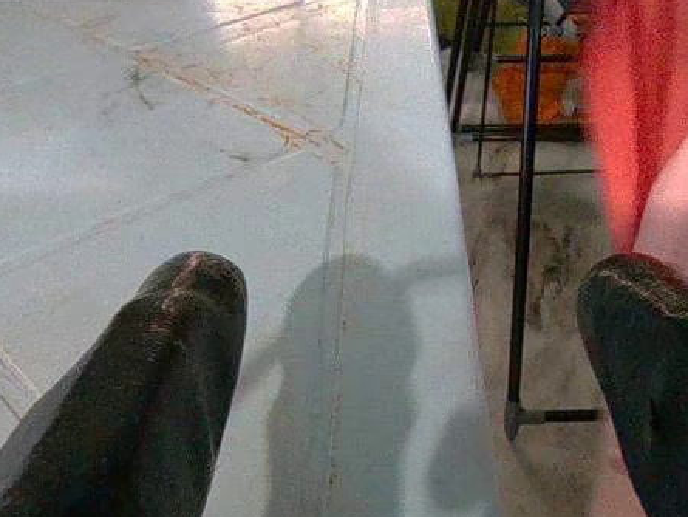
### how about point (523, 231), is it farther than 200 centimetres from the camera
no

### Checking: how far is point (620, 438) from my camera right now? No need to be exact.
about 9 centimetres

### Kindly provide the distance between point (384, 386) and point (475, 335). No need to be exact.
about 3 centimetres

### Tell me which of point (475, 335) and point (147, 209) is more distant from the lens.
point (147, 209)

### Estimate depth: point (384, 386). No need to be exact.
about 14 centimetres

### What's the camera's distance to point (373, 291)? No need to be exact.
about 17 centimetres

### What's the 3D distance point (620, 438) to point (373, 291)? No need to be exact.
about 9 centimetres

